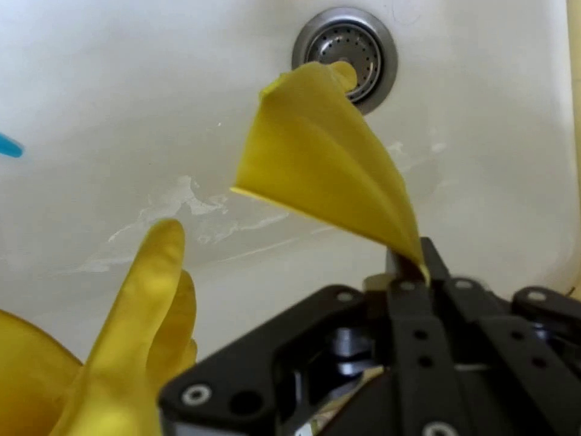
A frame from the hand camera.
Q1. Tell me the distance from the viewpoint to the surface at (235, 255).
A1. approx. 52.1 centimetres

Q2. Camera-to-surface at (416, 262) range?
A2. approx. 13.9 centimetres

Q3. From the camera, how far is the surface at (421, 296)?
A3. approx. 11.9 centimetres

Q4. Tell me how far into the scene the surface at (569, 414) sits, measured from the camera.
A4. approx. 6.9 centimetres

Q5. the depth at the surface at (539, 286)?
A5. approx. 41.1 centimetres

Q6. Can you tell how far the surface at (301, 381) is from the camera?
A6. approx. 10.4 centimetres

Q7. Find the distance between the surface at (355, 399) and the camera.
A7. approx. 8.7 centimetres

